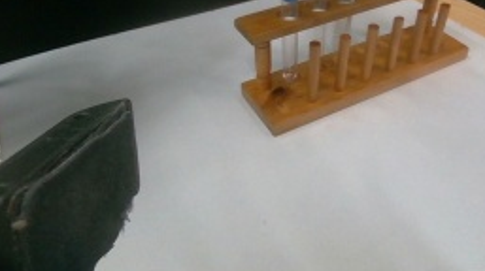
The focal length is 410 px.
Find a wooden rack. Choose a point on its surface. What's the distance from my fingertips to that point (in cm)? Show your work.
Where the fingertips would meet: pixel (326, 115), depth ≈ 11.2 cm
Wooden rack: pixel (342, 78), depth ≈ 37.2 cm
Ahead = object depth - fingertip depth = 37.2 - 11.2 = 26.0 cm
Right of the fingertips ≈ 3.5 cm
Down from the fingertips ≈ -1.9 cm
Distance = √(ahead² + right² + down²) = √(26.0² + 3.5² + (-1.9)²) = 26.3 cm
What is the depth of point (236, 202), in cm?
30.2
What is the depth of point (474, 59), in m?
0.448
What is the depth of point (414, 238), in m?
0.278
